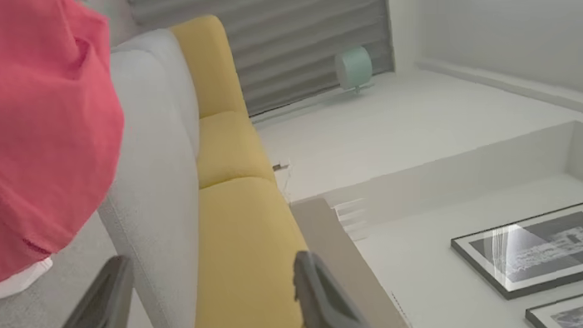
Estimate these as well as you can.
1. Taking the surface at <240, 273> as the reference, how far behind it is the surface at <481, 139> in depth, in m?
1.24 metres.
2. Determine whether the surface at <166, 22> is located at a distance greater than 2 metres from the camera.
Yes.
3. Looking at this photo, what's the depth of the surface at <427, 24>, in m?
4.00 metres.
4. Estimate the camera's range to the surface at <474, 160>. Answer in m.
2.27 metres.
5. I'd like the distance from the camera to the surface at <414, 267>. Answer in m.
1.89 metres.
6. What's the depth to the surface at <201, 106>, in m?
2.86 metres.
